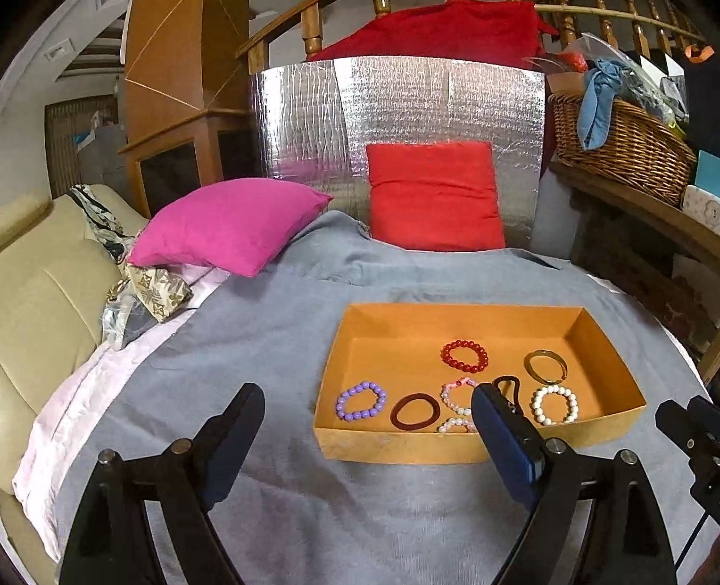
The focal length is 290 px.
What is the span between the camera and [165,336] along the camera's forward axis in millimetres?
488

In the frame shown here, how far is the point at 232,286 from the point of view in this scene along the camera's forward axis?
549 millimetres

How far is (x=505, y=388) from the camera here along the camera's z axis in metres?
0.306

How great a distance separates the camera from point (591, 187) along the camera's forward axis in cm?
59.9

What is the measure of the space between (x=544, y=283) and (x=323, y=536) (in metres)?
0.605

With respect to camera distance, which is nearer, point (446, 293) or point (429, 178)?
point (446, 293)

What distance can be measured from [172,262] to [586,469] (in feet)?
2.160

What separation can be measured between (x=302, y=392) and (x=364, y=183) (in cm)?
79.5

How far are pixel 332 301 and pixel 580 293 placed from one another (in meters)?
0.515

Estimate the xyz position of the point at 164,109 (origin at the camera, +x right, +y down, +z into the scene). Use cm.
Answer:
(-62.9, -60.0, 63.2)

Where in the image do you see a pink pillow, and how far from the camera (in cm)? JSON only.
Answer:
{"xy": [229, 225], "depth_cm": 46.6}

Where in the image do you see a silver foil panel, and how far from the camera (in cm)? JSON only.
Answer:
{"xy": [394, 102], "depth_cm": 78.7}

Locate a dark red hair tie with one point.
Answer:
(414, 411)

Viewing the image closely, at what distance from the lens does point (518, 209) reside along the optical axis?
901 mm

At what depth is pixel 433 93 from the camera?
751 millimetres

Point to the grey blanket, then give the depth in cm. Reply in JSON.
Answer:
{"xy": [272, 362], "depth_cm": 38.9}

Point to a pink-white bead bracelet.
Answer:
[456, 392]

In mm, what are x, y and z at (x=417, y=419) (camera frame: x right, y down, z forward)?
(63, 137, 287)

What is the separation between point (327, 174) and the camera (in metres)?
0.945

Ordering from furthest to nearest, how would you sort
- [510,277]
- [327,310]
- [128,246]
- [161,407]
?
[128,246] > [510,277] > [327,310] > [161,407]

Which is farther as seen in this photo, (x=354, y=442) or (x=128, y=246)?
(x=128, y=246)

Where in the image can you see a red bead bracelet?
[465,356]

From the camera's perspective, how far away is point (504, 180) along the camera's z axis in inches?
33.84
